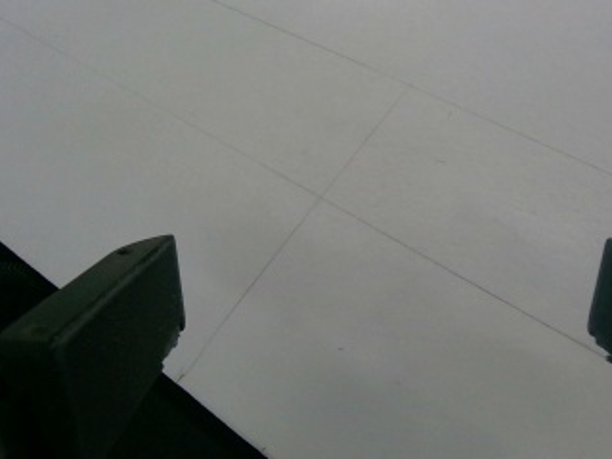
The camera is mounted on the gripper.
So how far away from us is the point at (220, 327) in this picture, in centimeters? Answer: It's roughly 19.4 cm from the lens.
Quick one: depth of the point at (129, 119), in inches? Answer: The depth is 10.1 in.
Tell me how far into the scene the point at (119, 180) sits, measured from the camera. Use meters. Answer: It's roughly 0.237 m from the lens.
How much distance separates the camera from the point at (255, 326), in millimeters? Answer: Around 192 mm.
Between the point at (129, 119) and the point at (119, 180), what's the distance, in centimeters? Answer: About 4.3 cm apart.
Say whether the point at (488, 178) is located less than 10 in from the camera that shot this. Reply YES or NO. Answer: YES
